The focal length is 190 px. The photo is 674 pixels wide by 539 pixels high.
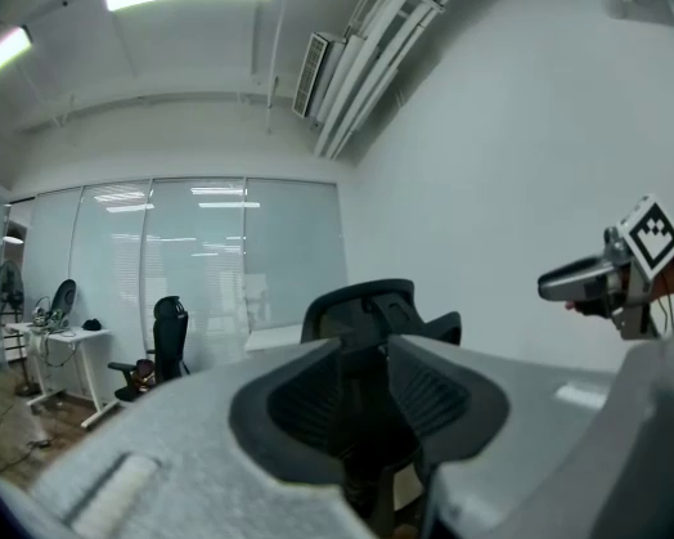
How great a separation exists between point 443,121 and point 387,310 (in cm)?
138.8

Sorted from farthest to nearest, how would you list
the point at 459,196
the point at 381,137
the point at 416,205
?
the point at 381,137
the point at 416,205
the point at 459,196

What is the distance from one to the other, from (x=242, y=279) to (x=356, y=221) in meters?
1.369

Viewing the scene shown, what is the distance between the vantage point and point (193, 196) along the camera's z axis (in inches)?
65.54

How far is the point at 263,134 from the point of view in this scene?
191.6cm

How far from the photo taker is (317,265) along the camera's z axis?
2.026 meters

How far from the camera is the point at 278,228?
6.329 feet

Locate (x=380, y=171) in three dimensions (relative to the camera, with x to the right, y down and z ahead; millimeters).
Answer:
(428, -988, 1776)

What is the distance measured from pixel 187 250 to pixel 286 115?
1.986m

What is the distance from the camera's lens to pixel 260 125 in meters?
1.908

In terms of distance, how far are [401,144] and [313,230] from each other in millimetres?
1225

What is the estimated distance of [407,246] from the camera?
1.519 m

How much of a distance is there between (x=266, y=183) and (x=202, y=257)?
99.9 centimetres

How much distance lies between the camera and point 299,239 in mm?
1990

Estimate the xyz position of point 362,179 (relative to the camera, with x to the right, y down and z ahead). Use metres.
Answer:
(0.287, -1.065, 2.128)

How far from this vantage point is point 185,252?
1622mm

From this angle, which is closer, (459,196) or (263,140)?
(459,196)

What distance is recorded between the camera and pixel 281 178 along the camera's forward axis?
195.4cm

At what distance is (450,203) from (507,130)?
547 millimetres

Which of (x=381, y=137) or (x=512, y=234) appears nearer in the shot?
(x=512, y=234)

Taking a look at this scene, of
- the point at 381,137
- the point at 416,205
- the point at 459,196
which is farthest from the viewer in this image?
the point at 381,137

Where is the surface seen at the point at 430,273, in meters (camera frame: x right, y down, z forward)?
(0.666, 0.038, 1.305)
